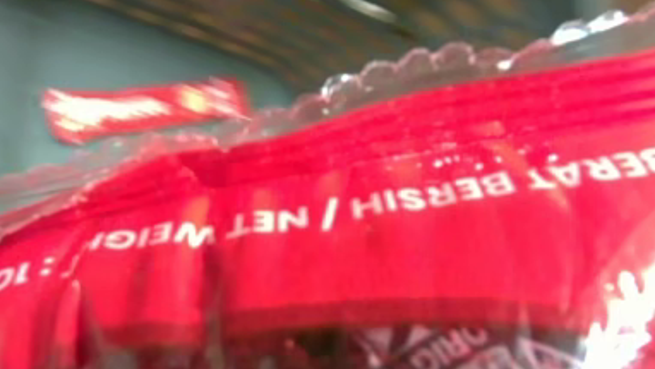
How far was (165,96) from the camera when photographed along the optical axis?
0.41 metres

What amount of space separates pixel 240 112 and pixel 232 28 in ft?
0.25

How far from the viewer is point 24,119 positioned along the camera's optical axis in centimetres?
35.3

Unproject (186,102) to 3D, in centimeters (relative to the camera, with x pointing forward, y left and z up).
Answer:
(42.3, 10.8, 6.2)

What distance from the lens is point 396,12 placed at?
14.64 inches

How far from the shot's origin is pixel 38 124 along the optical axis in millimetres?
359

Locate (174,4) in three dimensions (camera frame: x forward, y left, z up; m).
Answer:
(0.371, 0.102, 0.118)

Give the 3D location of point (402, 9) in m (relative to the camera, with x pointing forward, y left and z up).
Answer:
(0.367, -0.047, 0.111)

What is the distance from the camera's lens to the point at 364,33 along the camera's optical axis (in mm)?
399

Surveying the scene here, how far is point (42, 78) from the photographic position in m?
0.36

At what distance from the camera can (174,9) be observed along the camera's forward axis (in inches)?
14.87

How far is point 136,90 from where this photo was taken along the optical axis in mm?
403

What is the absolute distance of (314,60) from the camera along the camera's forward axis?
17.63 inches
